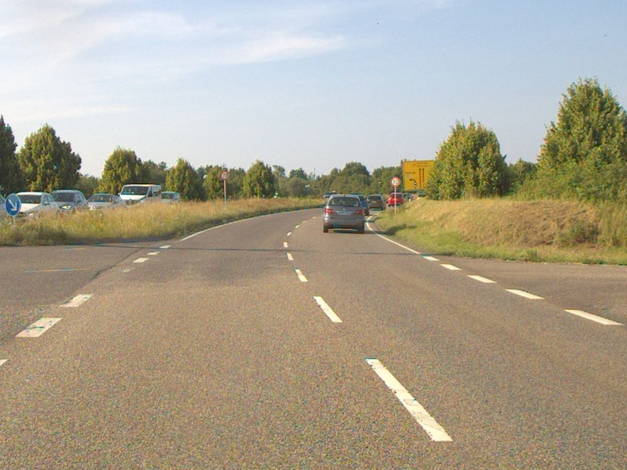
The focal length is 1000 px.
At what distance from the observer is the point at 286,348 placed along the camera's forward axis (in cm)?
1022

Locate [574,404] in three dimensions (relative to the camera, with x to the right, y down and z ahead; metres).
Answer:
(1.97, 1.22, 7.82)

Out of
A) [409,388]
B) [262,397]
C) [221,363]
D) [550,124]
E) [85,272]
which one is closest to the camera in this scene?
[262,397]

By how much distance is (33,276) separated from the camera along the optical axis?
17962mm

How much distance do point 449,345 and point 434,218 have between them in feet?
107

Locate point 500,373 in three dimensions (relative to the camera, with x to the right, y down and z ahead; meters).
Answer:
(1.64, 1.17, 9.05)

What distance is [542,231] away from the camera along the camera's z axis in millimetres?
31663

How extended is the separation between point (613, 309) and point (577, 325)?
2379 millimetres

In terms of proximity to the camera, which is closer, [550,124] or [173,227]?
[173,227]

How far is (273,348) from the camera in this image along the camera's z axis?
1010 cm

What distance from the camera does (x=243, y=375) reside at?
8616 mm

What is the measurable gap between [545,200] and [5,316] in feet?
82.4

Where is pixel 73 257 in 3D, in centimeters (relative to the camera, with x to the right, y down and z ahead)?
(-568, 51, 2331)

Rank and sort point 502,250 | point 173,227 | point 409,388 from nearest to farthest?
point 409,388
point 502,250
point 173,227

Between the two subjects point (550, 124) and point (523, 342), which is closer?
point (523, 342)

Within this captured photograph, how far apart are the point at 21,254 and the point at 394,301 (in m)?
12.0

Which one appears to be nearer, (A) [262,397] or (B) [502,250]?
(A) [262,397]

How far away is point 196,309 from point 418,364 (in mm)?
4564

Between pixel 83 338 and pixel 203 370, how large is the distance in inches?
88.4

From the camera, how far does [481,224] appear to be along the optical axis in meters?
34.4

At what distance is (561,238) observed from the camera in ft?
101

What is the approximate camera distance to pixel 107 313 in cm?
1262

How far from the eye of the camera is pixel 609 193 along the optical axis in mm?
32182
